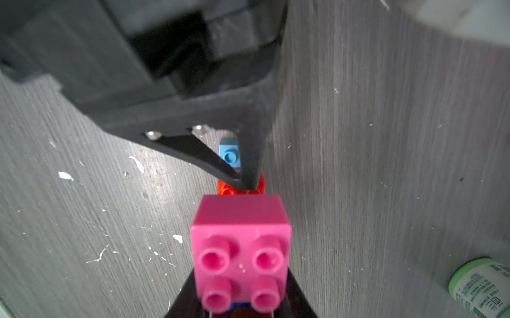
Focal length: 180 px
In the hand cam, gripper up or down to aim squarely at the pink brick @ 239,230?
Shift up, then it points at the pink brick @ 239,230.
